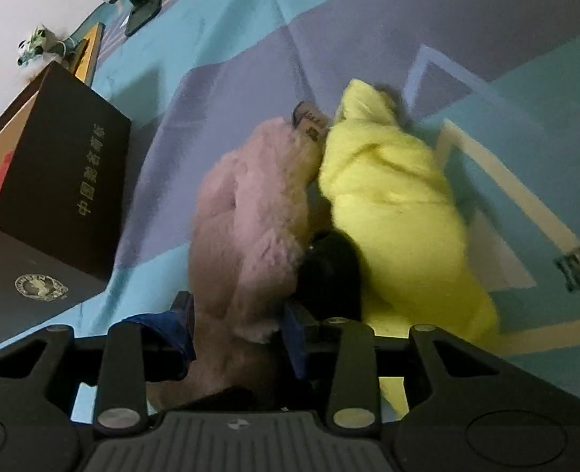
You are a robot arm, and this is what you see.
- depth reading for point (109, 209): 32 cm.
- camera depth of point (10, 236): 22 cm.
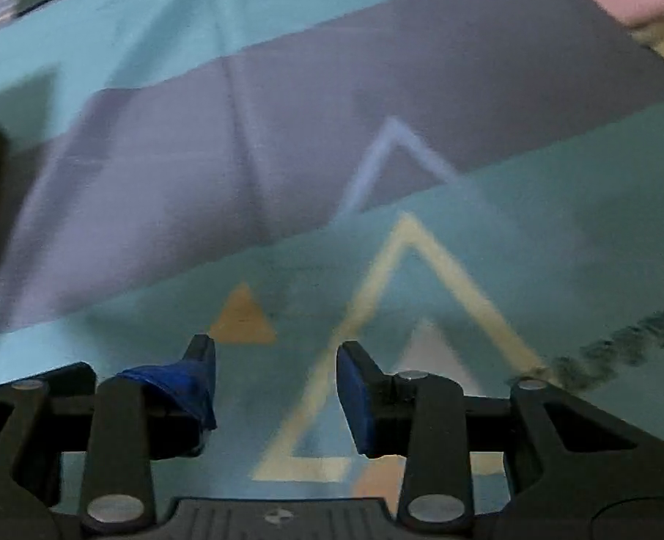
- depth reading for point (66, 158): 32 cm.
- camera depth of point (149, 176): 31 cm.
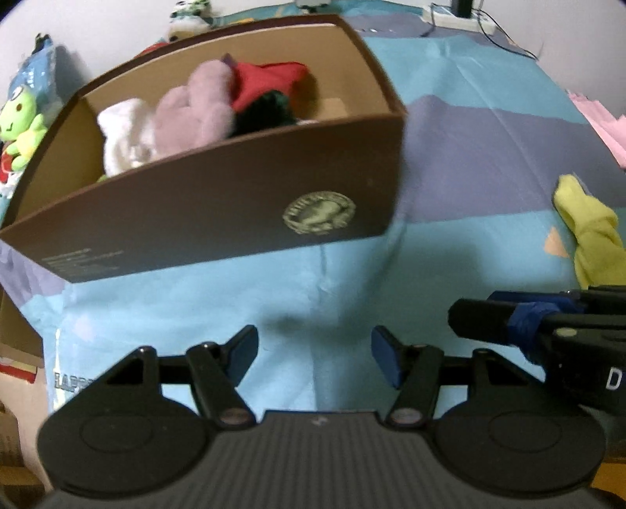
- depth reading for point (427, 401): 6 cm.
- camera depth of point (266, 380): 18 cm.
